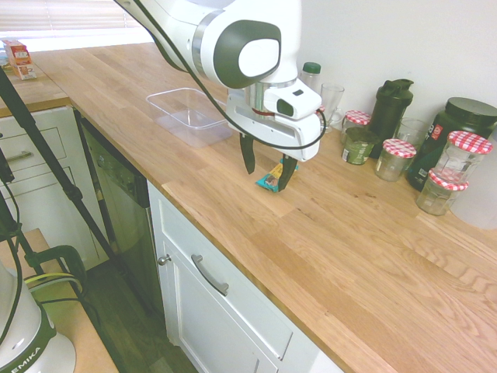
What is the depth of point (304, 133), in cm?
47.9
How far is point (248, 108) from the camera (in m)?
0.550
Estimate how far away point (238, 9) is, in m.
0.383
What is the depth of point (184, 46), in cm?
41.3
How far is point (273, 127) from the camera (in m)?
0.528
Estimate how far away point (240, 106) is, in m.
0.568
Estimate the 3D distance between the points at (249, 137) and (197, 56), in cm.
22.2
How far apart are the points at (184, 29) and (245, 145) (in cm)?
25.9
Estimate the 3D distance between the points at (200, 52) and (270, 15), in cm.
10.5
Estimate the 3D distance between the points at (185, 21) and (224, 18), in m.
0.068
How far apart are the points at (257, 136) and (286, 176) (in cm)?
9.5
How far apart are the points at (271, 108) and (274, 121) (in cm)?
4.1
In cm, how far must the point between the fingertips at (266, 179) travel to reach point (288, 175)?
6.5
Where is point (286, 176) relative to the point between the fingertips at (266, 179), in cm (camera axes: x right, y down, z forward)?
3.4, -0.3, -5.6
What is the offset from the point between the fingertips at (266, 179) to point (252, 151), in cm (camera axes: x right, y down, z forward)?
-3.0, -5.8, -1.2
